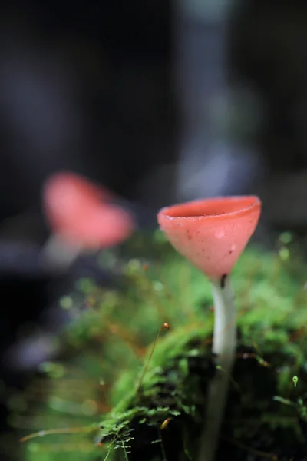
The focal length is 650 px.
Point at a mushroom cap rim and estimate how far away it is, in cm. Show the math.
Pixel: (211, 217)
Endpoints: (158, 214), (260, 203)
Size in the image = sqrt((260 - 158)**2 + (214 - 203)**2) = 103 px
Real size ~ 2.5 cm
Depth = focal length * real size / size in the image = 650 * 2.5 / 103 = 15.8 cm
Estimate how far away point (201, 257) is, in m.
0.159
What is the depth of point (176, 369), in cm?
17.5
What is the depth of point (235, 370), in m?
0.176
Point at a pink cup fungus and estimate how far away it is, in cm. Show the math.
Pixel: (211, 230)
Endpoints: (167, 237), (256, 223)
Size in the image = sqrt((256 - 167)**2 + (237 - 223)**2) = 90 px
Real size ~ 2.2 cm
Depth = focal length * real size / size in the image = 650 * 2.2 / 90 = 15.9 cm
